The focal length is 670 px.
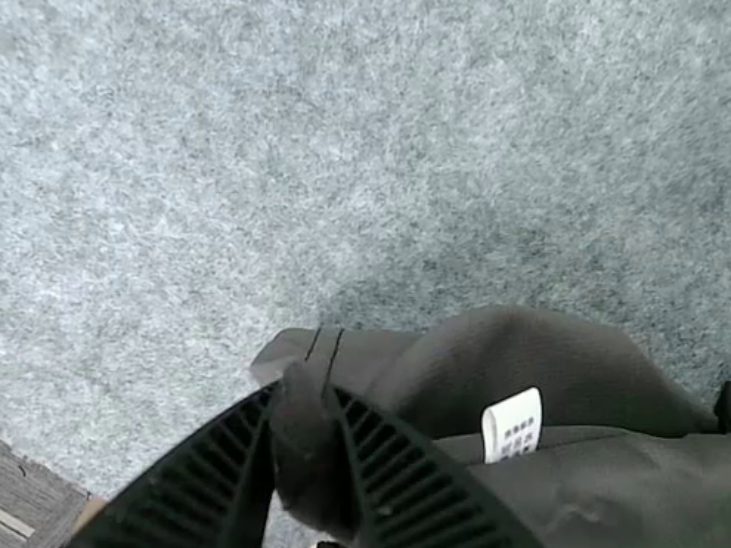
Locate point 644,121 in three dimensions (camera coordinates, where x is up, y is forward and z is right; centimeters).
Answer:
(4.7, 21.4, 8.6)

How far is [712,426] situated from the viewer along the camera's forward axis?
0.237 meters

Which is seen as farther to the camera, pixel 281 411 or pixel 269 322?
pixel 269 322

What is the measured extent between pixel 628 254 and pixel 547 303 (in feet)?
0.100

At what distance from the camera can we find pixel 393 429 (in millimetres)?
113

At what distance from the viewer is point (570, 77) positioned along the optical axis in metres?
0.209

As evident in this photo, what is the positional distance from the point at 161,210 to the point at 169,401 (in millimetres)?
74

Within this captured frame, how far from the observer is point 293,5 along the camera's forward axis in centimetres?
20.0

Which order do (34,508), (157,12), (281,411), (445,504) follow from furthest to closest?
(34,508) > (157,12) > (281,411) > (445,504)

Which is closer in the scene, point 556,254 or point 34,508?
point 556,254

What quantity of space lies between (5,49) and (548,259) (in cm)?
18.5

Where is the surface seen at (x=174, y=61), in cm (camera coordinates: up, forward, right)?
(6.5, 20.6, -5.8)

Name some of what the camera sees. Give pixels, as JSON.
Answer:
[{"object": "label tag", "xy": [514, 424]}]

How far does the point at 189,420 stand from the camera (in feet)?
0.824

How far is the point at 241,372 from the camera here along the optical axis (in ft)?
0.801

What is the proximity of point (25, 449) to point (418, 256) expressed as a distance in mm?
169

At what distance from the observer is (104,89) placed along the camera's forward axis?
208 mm

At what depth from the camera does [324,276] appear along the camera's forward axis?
0.231 metres
